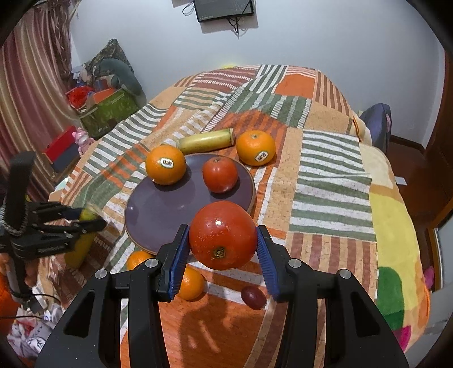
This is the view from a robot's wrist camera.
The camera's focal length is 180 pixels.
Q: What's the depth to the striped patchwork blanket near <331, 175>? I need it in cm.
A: Roughly 23.2 cm from the viewpoint.
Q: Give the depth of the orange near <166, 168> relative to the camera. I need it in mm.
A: It's about 246 mm away.
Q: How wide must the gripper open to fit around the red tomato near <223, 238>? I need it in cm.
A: I'd put it at 4.2 cm.
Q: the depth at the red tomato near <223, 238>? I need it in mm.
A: 95 mm.
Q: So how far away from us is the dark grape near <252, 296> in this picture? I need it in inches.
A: Roughly 5.4 in from the viewpoint.
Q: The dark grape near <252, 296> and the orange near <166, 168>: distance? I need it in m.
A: My estimate is 0.201 m.
